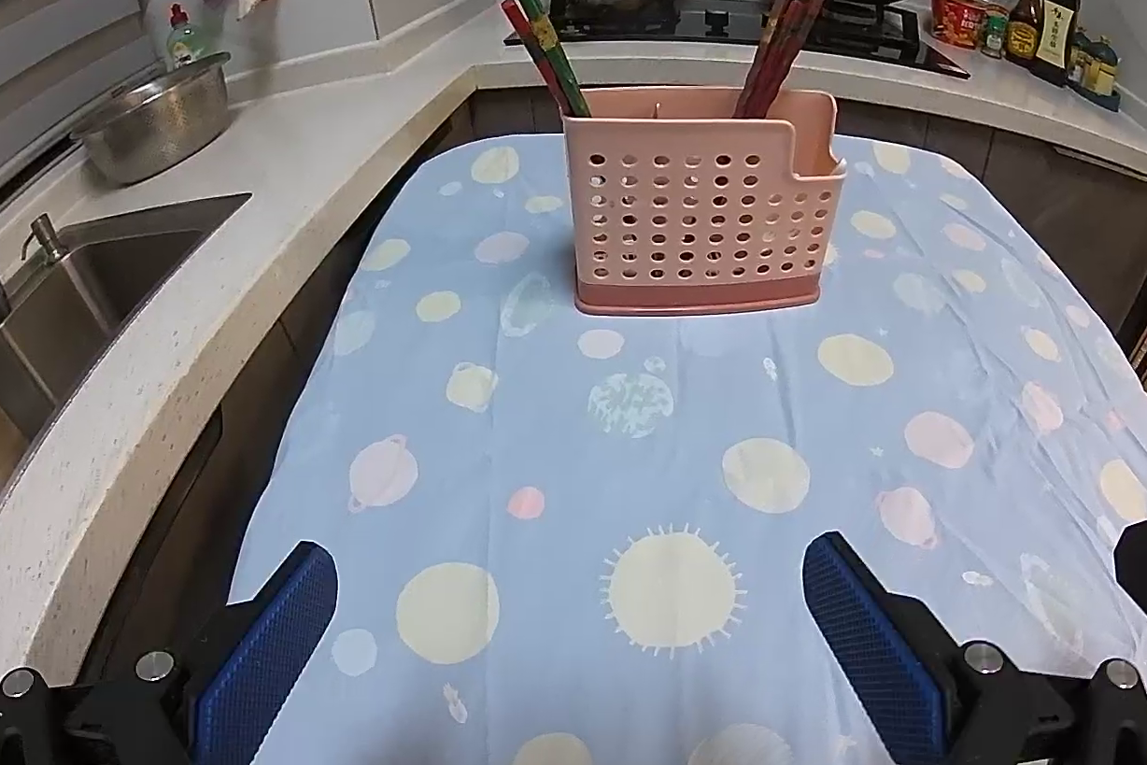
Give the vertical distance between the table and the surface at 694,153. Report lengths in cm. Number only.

12.1

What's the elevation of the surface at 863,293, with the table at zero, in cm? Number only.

0.0

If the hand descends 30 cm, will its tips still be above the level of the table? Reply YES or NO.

NO.

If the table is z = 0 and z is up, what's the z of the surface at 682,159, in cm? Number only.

11.7

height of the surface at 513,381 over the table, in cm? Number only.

0.0

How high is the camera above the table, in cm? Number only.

26.4

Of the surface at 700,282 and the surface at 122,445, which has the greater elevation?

surface at 122,445

